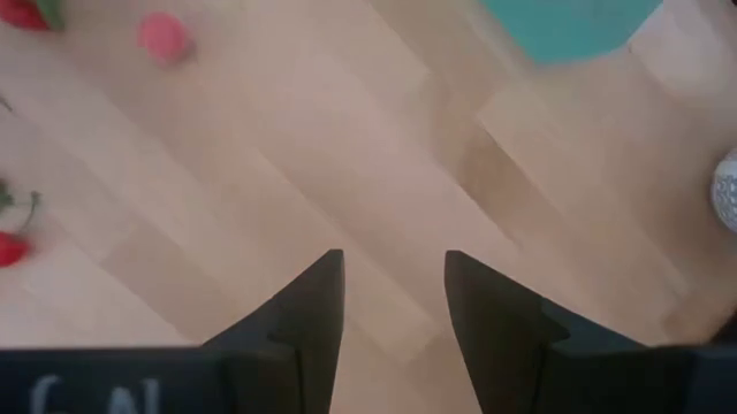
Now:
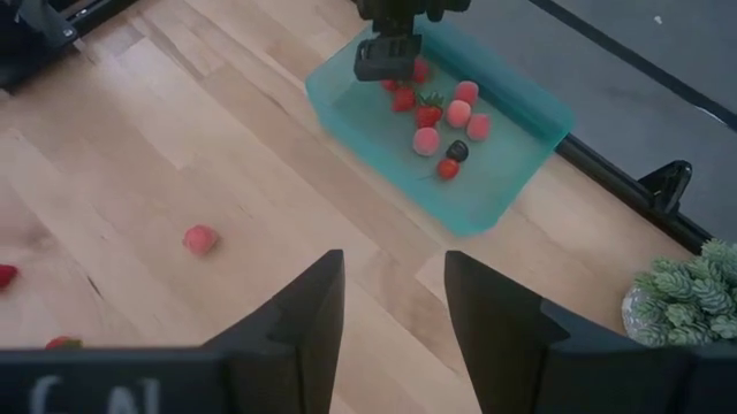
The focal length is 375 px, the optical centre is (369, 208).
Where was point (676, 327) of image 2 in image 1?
out of view
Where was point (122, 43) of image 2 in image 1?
out of view
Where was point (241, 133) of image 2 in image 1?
out of view
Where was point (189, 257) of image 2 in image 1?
[149, 65]
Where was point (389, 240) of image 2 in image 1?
[445, 62]
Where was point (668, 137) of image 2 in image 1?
out of view
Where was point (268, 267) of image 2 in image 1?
[272, 89]
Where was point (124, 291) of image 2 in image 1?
[54, 113]
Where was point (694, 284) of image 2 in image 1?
out of view
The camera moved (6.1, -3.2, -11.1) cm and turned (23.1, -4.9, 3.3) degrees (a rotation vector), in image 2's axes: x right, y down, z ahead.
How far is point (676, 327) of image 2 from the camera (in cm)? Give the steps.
Same point in image 1: out of view, so can't triangulate
Depth ≈ 32.0 cm
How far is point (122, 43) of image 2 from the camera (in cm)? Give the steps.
Same point in image 1: out of view, so can't triangulate
Depth ≈ 49.9 cm
